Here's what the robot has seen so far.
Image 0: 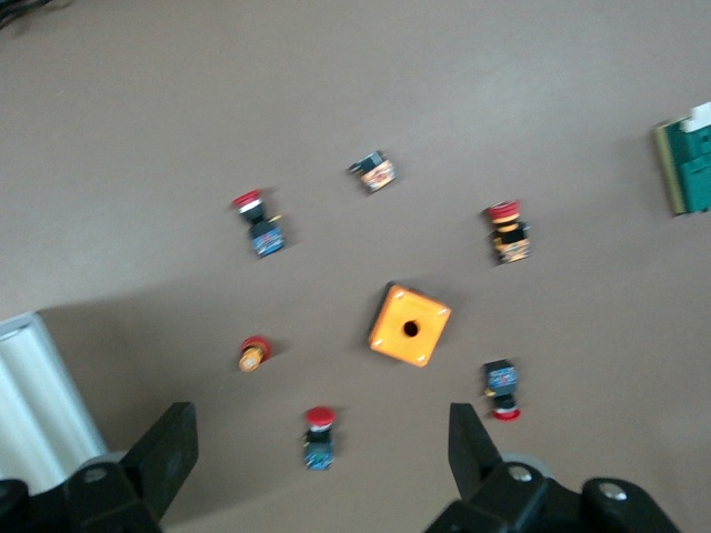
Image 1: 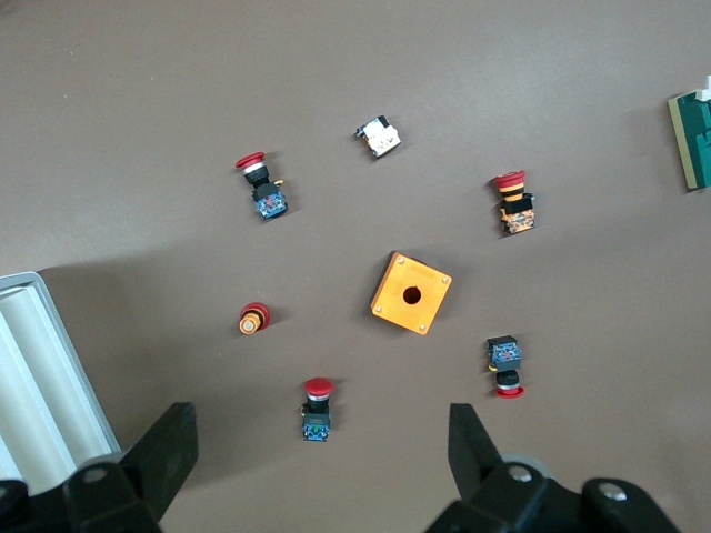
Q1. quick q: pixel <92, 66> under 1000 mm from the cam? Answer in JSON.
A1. {"result": true}

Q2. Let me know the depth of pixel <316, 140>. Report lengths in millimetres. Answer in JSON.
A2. {"result_mm": 543}

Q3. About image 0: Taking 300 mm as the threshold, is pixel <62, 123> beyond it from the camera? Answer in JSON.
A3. {"result": true}

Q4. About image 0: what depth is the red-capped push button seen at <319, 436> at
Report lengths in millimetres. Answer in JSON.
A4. {"result_mm": 578}

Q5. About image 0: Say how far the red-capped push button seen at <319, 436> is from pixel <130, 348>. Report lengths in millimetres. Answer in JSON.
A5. {"result_mm": 278}

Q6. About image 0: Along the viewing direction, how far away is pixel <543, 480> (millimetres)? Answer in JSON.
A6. {"result_mm": 104}

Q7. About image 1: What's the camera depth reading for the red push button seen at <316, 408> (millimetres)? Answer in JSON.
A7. {"result_mm": 569}

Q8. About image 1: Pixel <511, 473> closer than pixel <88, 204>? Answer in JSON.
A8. {"result": true}

